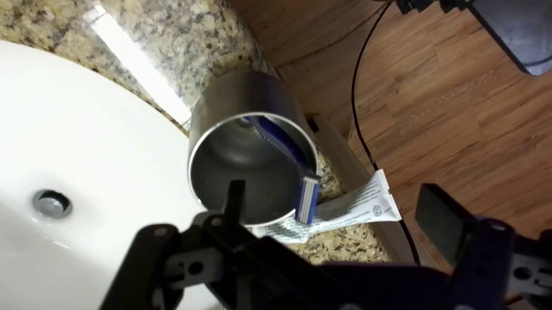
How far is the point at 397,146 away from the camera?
55.47 inches

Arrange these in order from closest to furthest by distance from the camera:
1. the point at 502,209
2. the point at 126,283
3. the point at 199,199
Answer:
the point at 126,283 < the point at 199,199 < the point at 502,209

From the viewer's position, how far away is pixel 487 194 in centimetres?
161.2

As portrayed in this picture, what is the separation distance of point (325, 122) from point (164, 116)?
3.264 feet

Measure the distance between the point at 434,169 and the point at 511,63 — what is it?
0.53 meters

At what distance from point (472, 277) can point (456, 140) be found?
1.55 meters

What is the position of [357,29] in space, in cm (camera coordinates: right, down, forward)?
(29.6, -45.9, 114.4)

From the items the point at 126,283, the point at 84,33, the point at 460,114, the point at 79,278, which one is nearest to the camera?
the point at 126,283

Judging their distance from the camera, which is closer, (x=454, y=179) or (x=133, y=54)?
(x=133, y=54)

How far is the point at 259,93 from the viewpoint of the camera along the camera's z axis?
202 millimetres

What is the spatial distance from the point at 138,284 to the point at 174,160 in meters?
0.25

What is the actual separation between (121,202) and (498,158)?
5.550 ft

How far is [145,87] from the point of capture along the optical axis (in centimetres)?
27.7

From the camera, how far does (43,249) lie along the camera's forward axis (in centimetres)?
48.4

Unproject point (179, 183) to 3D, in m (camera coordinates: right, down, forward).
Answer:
(-0.102, 0.029, 0.334)

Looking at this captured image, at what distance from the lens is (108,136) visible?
30.3 cm

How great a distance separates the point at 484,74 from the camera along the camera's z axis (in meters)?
1.29

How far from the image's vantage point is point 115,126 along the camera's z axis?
0.30 metres

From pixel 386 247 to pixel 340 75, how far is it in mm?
918

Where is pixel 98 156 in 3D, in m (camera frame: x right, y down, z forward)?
(-0.177, 0.000, 0.316)

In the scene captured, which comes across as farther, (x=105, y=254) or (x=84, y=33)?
(x=105, y=254)

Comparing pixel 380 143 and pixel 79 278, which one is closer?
pixel 79 278

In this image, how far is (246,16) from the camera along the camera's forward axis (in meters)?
1.08
